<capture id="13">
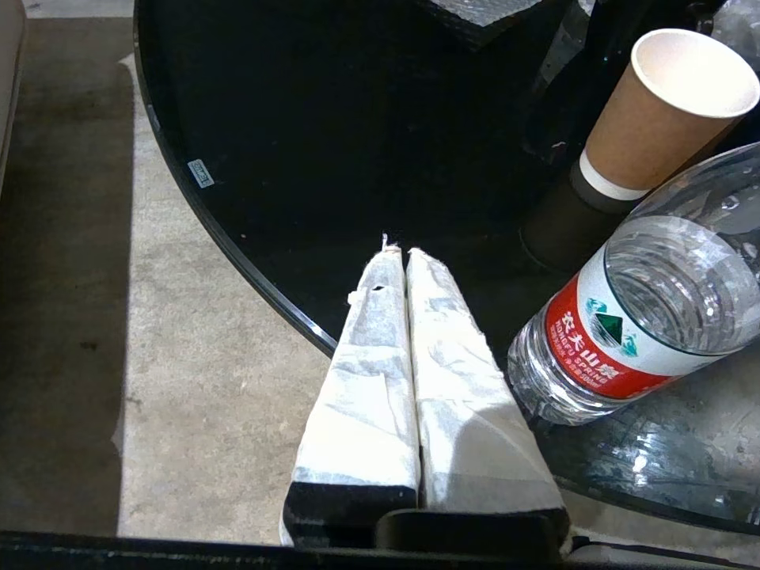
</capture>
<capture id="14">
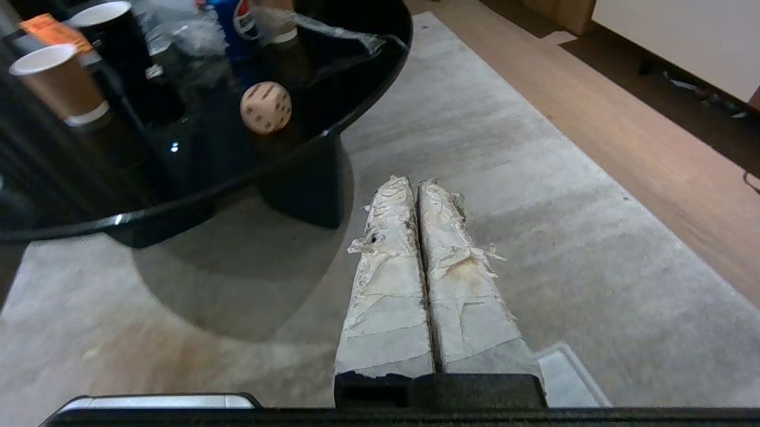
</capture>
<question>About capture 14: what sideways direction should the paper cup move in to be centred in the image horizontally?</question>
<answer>right</answer>
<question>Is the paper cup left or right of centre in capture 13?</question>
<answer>right</answer>
